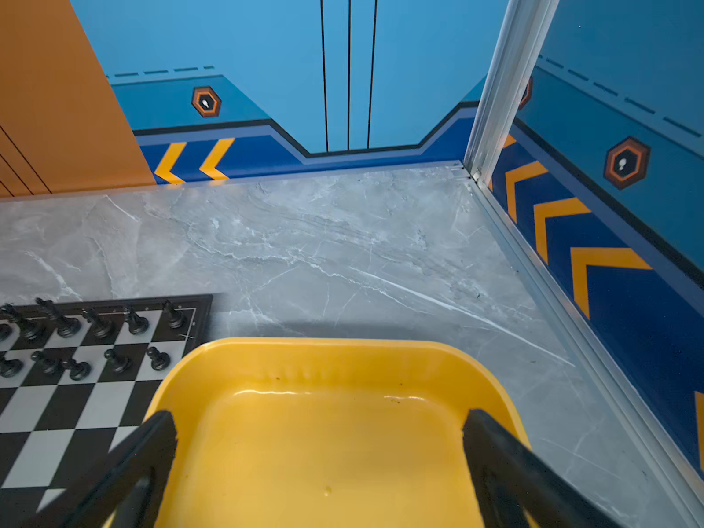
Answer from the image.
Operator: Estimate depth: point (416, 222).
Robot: 42.6 cm.
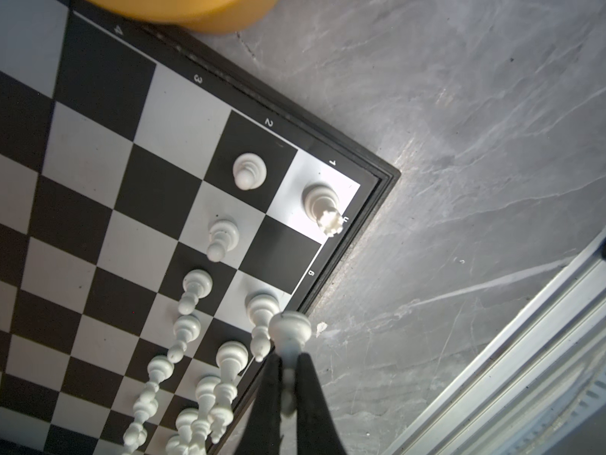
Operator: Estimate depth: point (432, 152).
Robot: 14.9 cm.
